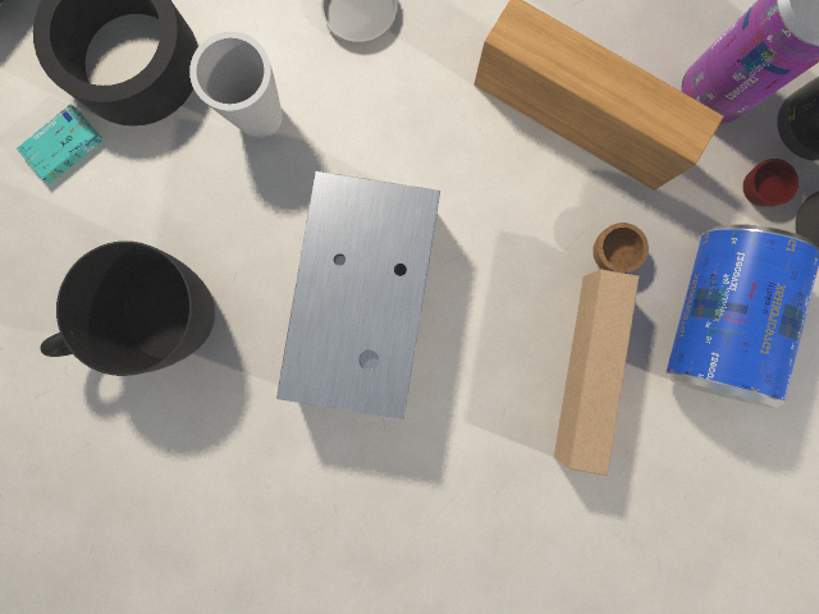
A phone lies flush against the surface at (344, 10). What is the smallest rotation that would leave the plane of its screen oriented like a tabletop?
approx. 0°

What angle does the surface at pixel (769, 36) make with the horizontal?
approx. 90°

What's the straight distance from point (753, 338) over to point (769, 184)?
approx. 14 centimeters

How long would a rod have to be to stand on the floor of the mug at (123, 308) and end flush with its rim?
approx. 7 centimeters

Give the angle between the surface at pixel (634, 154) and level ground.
approx. 90°

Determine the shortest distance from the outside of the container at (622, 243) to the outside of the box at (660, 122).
approx. 4 centimeters

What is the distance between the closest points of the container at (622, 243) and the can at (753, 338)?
approx. 3 centimeters

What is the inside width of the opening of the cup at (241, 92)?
approx. 4 centimeters

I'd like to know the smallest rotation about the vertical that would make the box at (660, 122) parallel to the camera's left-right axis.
approx. 31°

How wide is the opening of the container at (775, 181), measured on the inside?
approx. 3 centimeters

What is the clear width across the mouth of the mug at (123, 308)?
approx. 8 centimeters

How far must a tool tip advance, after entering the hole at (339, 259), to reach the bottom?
approx. 1 centimeter

